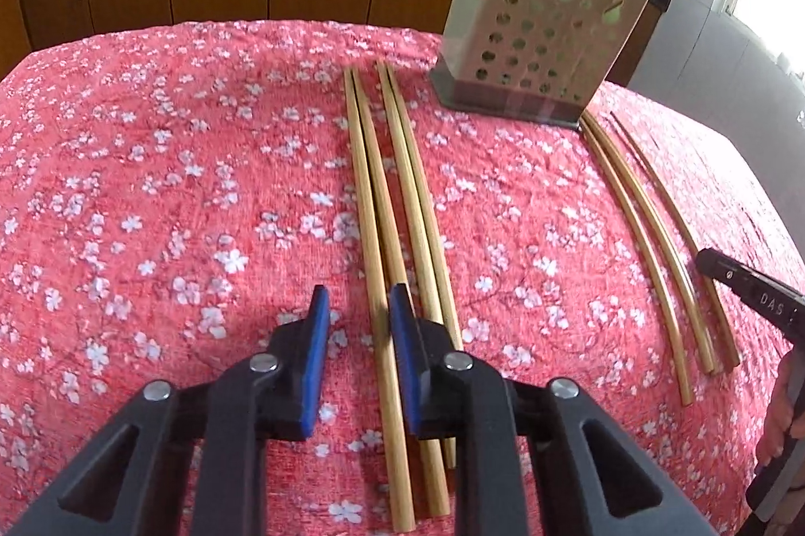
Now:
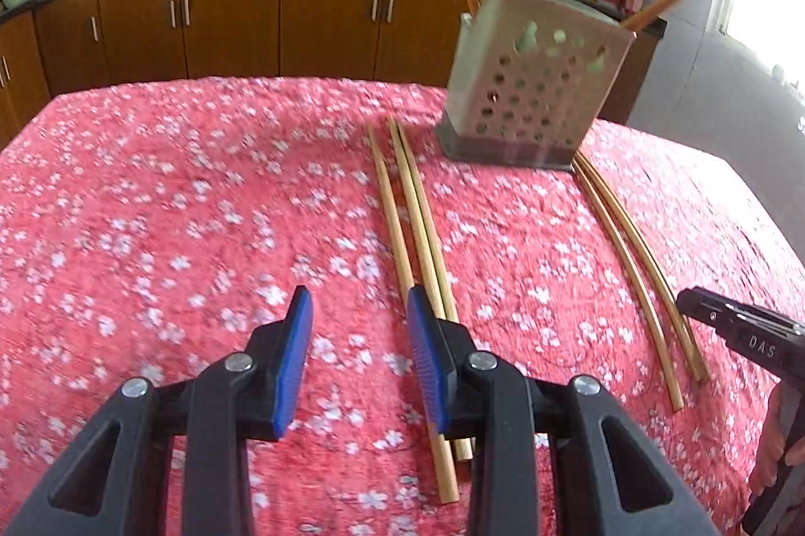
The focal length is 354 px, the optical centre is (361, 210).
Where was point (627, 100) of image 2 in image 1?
[627, 71]
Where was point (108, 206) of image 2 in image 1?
[64, 163]
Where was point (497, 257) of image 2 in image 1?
[498, 219]
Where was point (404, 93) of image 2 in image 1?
[395, 37]
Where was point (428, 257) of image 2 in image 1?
[418, 218]
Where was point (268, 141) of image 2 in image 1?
[240, 85]
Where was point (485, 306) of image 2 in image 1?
[484, 277]
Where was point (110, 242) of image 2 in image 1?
[62, 203]
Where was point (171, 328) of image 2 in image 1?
[118, 301]
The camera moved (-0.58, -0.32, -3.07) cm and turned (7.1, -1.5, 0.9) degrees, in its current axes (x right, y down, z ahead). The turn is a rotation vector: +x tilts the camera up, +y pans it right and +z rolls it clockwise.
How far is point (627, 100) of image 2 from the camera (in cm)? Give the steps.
Same point in image 1: (627, 71)
Lens distortion: too large to triangulate
Estimated depth ≈ 151.7 cm
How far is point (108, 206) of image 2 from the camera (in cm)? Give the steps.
Same point in image 1: (64, 163)
Lens distortion: too large to triangulate
Estimated depth ≈ 19.7 cm
